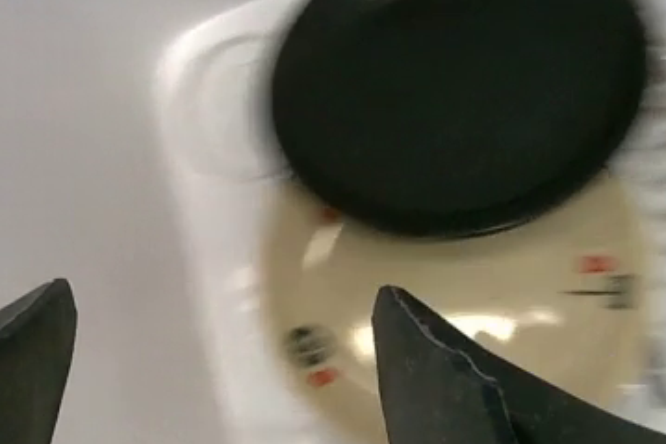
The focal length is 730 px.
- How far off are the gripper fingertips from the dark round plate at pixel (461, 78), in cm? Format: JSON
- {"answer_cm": 17.2}
